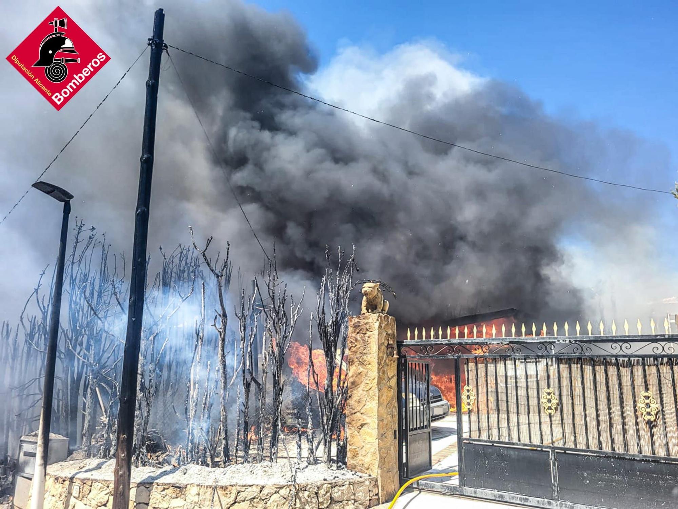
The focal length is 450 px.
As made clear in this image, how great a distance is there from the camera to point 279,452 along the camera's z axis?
848 centimetres

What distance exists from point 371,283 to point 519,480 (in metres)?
3.00

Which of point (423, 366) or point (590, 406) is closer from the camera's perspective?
point (590, 406)

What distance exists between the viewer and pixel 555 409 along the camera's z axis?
531 centimetres

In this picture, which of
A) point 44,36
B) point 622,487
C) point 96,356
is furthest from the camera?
point 96,356

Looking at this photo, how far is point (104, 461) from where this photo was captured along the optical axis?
21.7 ft

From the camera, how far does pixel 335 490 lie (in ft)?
17.9

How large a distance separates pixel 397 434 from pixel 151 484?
3.20 m

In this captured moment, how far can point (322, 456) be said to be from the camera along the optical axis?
23.3ft

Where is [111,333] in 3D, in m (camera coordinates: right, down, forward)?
(-3.84, 1.34, 7.59)

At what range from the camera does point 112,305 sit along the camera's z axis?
11.1 metres

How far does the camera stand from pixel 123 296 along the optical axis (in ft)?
41.8

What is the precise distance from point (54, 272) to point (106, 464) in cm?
613

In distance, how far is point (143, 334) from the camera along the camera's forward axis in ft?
27.6

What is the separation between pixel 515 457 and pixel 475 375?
105 cm

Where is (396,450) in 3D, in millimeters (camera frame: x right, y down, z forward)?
(780, 2667, 6117)

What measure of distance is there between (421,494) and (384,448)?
841mm

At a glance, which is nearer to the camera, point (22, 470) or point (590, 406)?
point (590, 406)

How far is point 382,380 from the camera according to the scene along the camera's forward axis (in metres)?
5.92

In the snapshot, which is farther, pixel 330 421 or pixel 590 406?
pixel 330 421

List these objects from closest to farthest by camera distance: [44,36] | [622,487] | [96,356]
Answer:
[622,487]
[44,36]
[96,356]

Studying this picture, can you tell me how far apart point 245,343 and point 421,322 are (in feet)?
39.8

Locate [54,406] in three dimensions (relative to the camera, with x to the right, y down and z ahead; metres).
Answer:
(-7.21, 3.86, 11.42)
